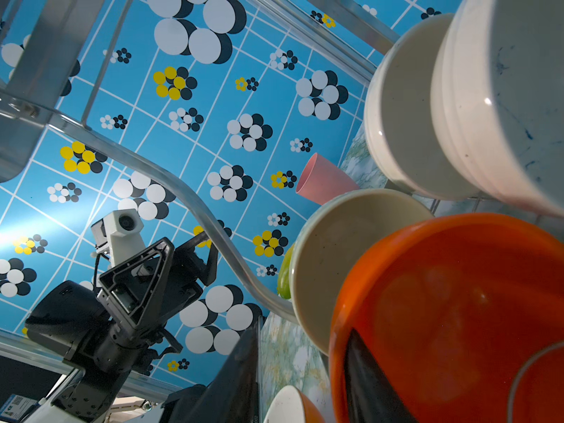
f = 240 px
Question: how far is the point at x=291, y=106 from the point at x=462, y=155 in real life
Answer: 0.611 m.

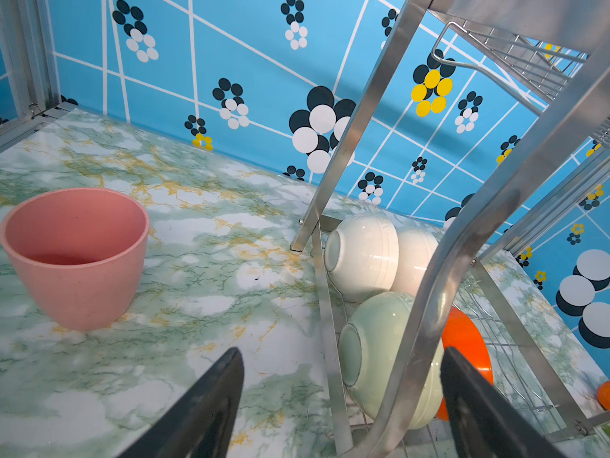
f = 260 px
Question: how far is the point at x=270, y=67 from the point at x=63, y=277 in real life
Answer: 0.428 m.

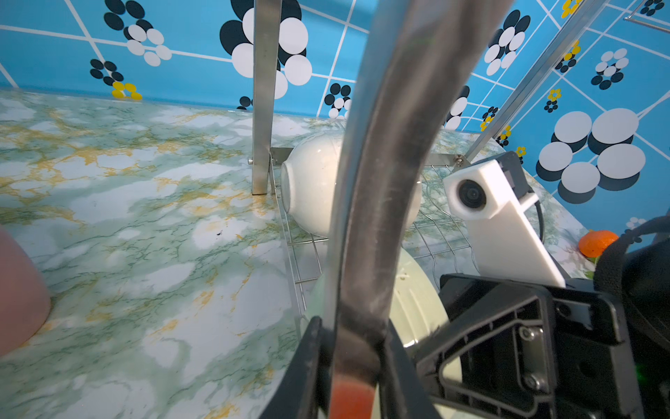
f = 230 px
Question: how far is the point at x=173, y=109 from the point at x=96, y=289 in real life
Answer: 0.294 m.

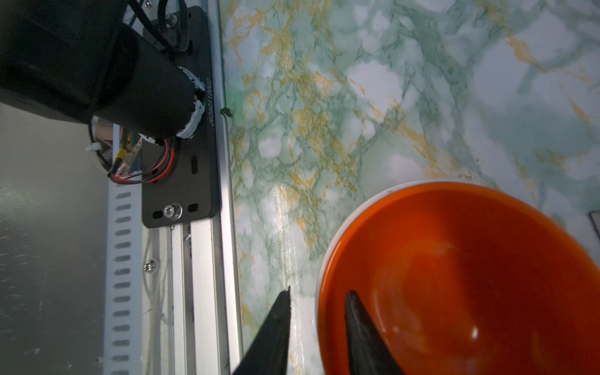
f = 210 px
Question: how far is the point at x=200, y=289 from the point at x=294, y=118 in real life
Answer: 0.158 m.

